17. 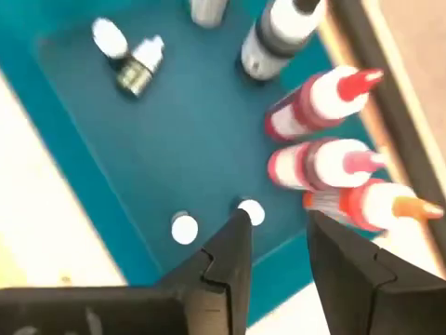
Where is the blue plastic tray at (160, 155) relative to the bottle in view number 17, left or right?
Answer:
Left
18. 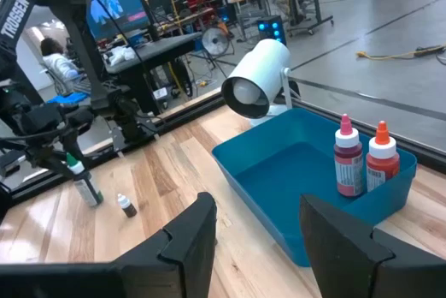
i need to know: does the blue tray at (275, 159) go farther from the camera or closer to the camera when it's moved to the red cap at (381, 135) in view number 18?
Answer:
Closer
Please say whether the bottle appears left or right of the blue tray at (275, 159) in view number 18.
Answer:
Right
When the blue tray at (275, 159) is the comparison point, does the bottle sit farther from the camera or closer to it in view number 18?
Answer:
Closer
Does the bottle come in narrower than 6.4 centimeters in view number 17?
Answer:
Yes
